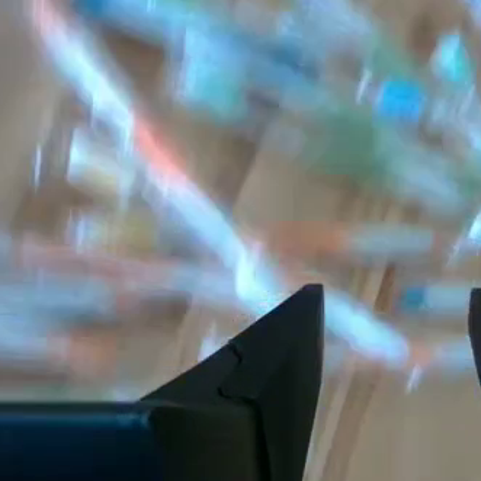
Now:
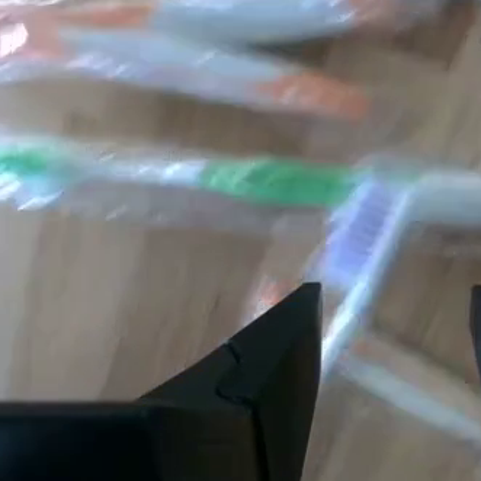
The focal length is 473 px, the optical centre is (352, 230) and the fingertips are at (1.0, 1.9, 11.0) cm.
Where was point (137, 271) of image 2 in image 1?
out of view
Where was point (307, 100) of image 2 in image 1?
[75, 359]
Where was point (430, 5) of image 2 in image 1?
[163, 306]
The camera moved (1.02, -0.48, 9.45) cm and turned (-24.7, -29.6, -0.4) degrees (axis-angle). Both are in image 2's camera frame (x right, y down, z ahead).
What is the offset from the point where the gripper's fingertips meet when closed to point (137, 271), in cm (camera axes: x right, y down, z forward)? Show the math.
Same point in image 1: out of view, so can't triangulate
Depth ≈ 14.1 cm
Right of the camera = (x − centre x) × depth / focal length = (137 − 352) × 14.1 / 473 = -6.4 cm
Down from the camera = (y − centre y) × depth / focal length = (271 − 230) × 14.1 / 473 = 1.2 cm
Offset = (right, down, depth) − fingertips = (-6.4, 1.2, 14.1) − (1.0, 1.9, 11.0) = (-7.4, -0.7, 3.1) cm
Between the fingers? no
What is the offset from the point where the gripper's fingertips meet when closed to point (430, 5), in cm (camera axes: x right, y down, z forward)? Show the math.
Same point in image 1: (163, 306)
Lens distortion: small
With the camera's turn undone = (163, 306) rotated by (24.7, 29.6, 0.4) degrees = (419, 95)
Parallax in y = 95 − 5 = 90 px
Pixels from centre = 95 − 230 = -135 px
Depth = (focal length × move down − pixels from centre × move ahead) / parallax = (473 × (-0.48) − (-135) × 9.45) / 90 = (-227.04 − (-1275.75)) / 90 = 1048.71 / 90 = 11.7 cm
Right of the camera = (x − centre x) × depth / focal length = (430 − 352) × 11.7 / 473 = 1.9 cm
Down from the camera = (y − centre y) × depth / focal length = (5 − 230) × 11.7 / 473 = -5.6 cm
Offset = (right, down, depth) − fingertips = (1.9, -5.6, 11.7) − (1.0, 1.9, 11.0) = (0.9, -7.5, 0.7) cm
Between the fingers? no
